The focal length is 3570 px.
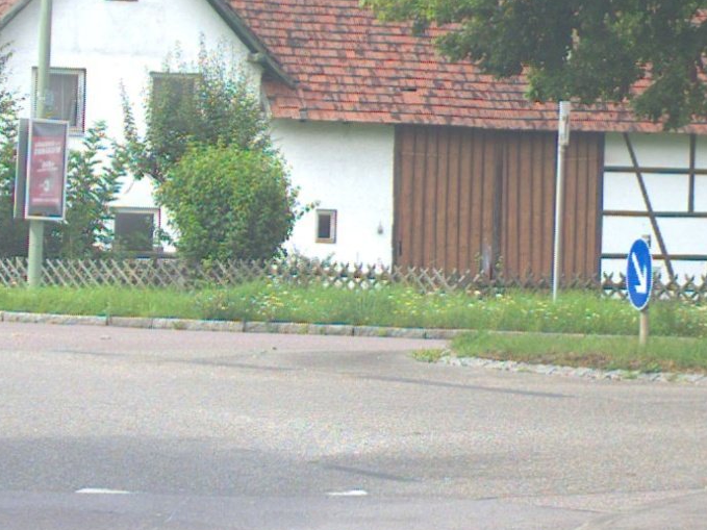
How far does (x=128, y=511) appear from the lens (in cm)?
1691

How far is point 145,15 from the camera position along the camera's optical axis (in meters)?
67.4

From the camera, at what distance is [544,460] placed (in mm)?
20204

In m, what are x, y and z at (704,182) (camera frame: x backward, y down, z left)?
(-71.01, -1.62, -6.95)

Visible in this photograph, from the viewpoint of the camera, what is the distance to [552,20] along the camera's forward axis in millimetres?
32374

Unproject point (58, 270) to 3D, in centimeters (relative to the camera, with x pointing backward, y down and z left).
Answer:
(-5046, 7, 418)

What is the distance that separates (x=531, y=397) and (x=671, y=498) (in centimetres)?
793

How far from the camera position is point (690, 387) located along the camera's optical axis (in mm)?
27297

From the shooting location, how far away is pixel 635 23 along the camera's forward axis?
32.1 metres

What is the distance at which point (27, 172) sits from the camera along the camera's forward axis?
54.7 m

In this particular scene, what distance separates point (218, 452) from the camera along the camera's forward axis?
20.5 meters

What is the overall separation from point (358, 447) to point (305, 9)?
161ft

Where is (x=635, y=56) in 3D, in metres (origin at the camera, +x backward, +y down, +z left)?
(-31.25, -1.81, -2.47)

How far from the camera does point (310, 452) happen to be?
67.6 feet
